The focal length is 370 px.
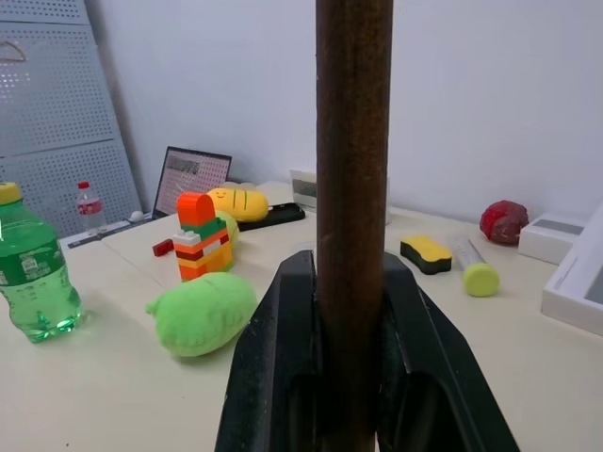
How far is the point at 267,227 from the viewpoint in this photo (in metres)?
0.630

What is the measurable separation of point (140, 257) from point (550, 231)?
55.8cm

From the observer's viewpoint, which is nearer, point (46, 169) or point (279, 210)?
point (279, 210)

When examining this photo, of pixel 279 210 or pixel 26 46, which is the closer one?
pixel 279 210

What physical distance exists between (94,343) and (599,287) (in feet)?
1.586

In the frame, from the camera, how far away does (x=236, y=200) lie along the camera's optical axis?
625mm

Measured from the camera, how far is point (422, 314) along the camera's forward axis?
0.067 metres

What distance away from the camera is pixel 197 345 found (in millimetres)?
312

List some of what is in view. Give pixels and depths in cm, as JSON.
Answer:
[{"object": "rod", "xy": [353, 188], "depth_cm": 6.1}]

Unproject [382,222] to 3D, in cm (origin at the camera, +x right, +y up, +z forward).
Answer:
(1.5, 0.1, 6.4)

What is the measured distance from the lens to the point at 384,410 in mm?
64

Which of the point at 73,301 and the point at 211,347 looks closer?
the point at 211,347

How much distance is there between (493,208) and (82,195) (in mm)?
1009

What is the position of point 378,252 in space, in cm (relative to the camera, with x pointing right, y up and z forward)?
(1.4, -0.5, 6.4)

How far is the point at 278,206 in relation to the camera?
2.257 feet

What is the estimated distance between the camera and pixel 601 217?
40.0cm

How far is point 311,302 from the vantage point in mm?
69

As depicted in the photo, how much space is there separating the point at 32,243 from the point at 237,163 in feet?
2.069
